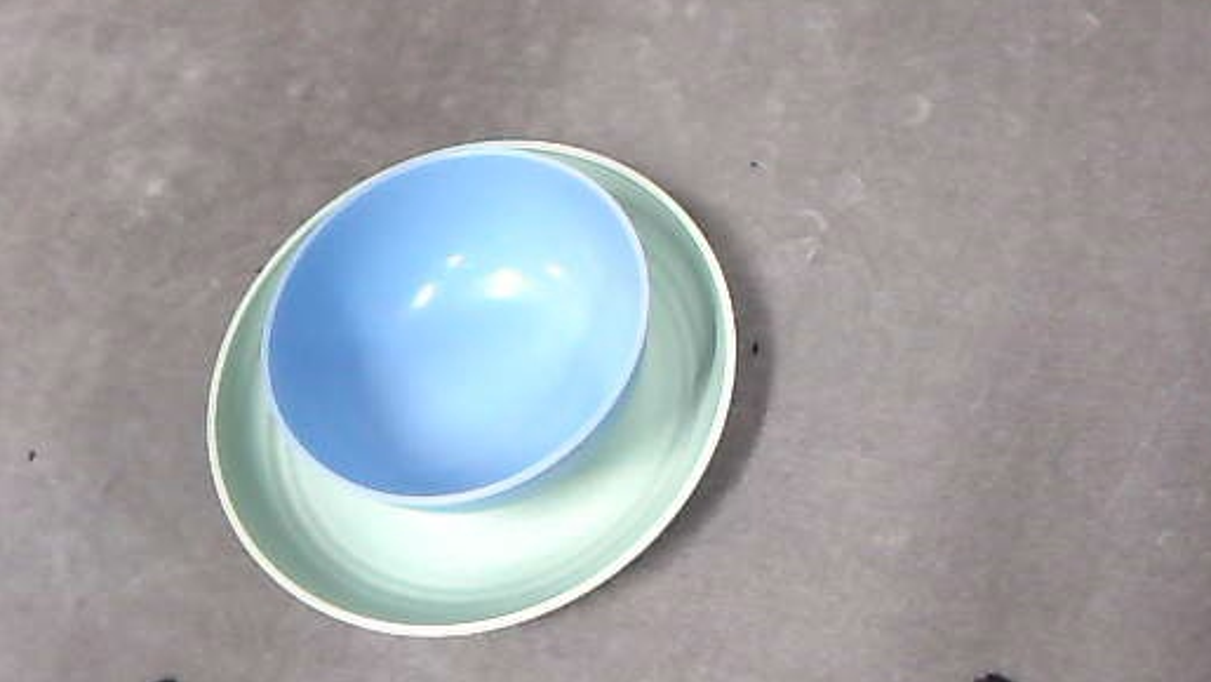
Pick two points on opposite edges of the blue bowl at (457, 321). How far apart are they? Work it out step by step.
Physical size ≈ 13.4 cm
Edge pixels: (334, 471), (583, 177)
Apparent size = √((583 - 334)² + (471 - 177)²) = 385 px
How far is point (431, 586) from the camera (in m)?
0.374
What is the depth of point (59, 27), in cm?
54.5
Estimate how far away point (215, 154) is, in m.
0.486
